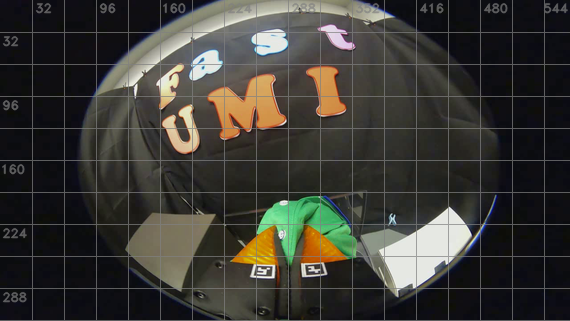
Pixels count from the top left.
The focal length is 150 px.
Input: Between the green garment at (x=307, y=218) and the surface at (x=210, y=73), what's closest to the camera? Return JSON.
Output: {"estimate": "green garment at (x=307, y=218)"}
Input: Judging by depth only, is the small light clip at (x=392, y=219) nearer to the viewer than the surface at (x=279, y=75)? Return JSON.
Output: {"estimate": false}
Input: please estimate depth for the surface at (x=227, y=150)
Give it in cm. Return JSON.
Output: {"estimate_cm": 82.4}
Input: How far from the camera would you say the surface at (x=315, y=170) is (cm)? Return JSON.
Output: {"estimate_cm": 85.6}
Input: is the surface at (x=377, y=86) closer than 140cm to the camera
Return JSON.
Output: {"estimate": true}
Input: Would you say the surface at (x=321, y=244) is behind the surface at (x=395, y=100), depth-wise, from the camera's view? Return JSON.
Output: {"estimate": false}
